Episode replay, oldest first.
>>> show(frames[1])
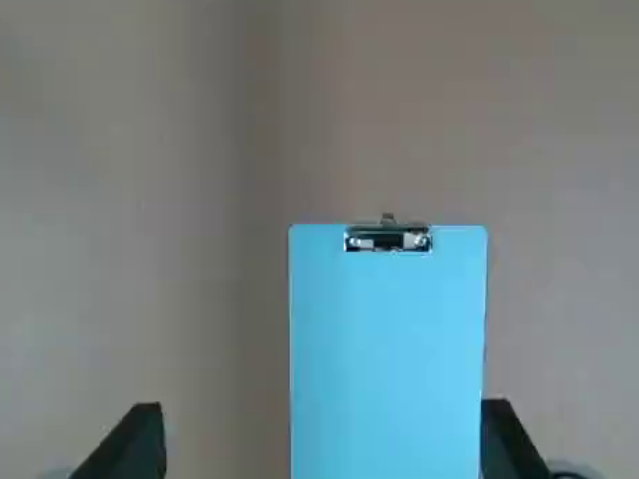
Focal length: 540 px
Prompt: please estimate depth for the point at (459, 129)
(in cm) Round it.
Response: 58 cm.

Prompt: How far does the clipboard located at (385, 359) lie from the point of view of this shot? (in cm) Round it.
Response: 62 cm.

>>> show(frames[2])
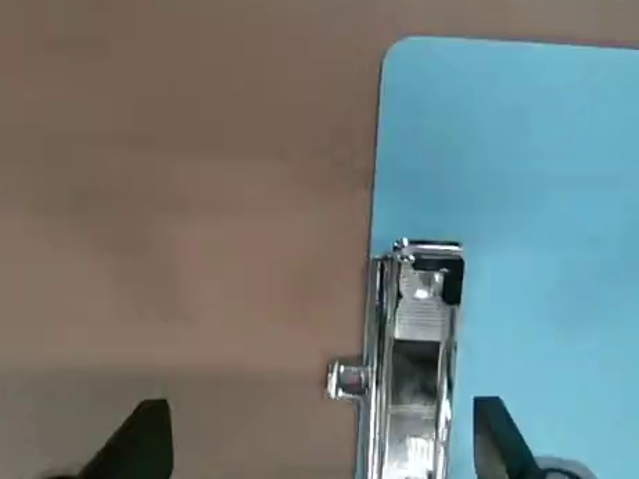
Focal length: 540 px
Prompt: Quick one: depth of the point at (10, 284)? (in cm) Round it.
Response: 18 cm.

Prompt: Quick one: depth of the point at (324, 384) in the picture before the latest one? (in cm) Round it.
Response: 63 cm.

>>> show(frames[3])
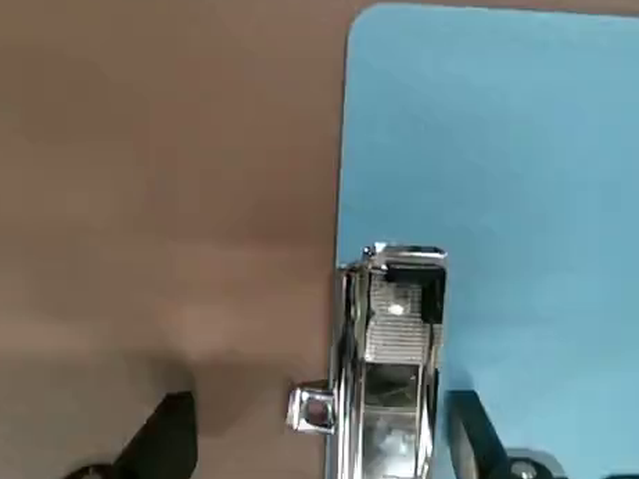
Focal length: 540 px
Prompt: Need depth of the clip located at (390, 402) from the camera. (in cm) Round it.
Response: 15 cm.

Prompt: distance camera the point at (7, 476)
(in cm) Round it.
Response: 16 cm.

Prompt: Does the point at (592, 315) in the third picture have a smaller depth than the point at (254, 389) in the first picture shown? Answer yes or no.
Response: Yes.

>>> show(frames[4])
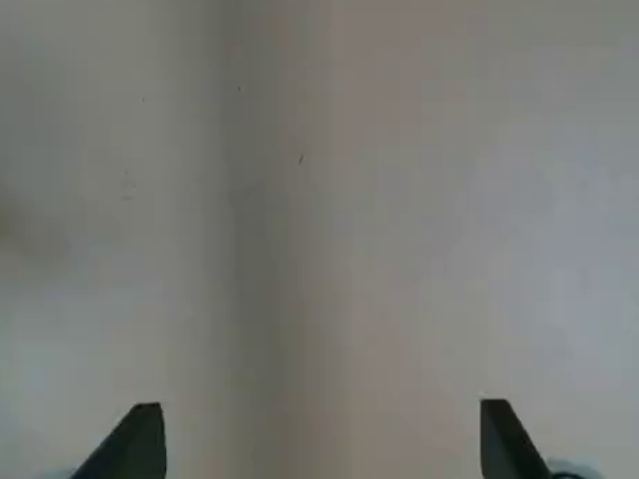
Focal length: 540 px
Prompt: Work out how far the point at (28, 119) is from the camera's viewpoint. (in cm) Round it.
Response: 59 cm.

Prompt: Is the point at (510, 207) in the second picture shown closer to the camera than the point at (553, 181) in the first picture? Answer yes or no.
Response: Yes.

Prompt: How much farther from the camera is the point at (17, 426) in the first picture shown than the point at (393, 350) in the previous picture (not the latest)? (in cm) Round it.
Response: 51 cm.

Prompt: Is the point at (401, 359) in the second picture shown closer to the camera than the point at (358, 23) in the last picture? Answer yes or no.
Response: Yes.

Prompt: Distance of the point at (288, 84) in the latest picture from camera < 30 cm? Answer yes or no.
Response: No.

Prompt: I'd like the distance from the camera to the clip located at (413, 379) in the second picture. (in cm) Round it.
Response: 17 cm.

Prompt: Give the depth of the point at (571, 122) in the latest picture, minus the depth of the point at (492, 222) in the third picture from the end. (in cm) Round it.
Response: 40 cm.

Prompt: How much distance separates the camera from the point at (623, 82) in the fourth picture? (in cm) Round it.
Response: 56 cm.

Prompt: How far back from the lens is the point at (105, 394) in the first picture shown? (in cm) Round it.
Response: 64 cm.

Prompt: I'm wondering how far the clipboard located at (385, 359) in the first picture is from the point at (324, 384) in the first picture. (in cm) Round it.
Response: 8 cm.

